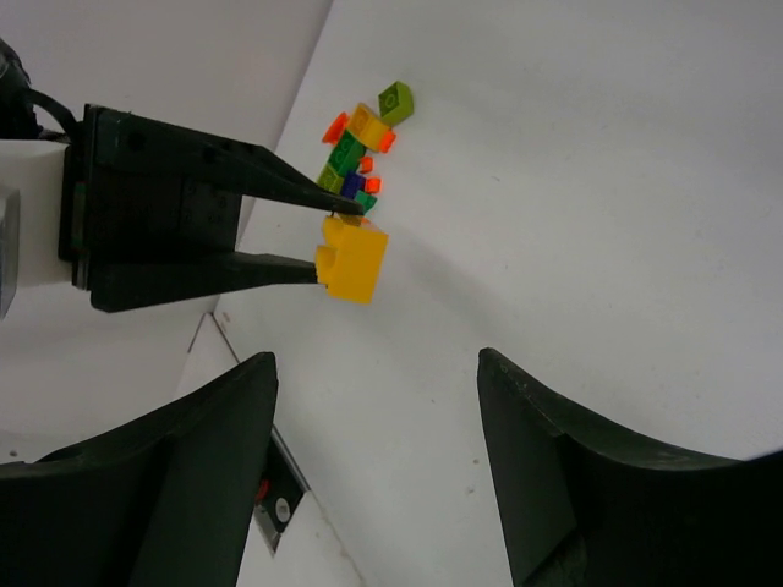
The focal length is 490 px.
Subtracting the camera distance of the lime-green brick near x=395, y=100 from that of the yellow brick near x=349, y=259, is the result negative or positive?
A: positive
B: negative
B
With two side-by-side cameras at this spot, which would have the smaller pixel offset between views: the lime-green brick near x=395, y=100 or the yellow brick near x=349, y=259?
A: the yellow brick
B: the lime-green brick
B
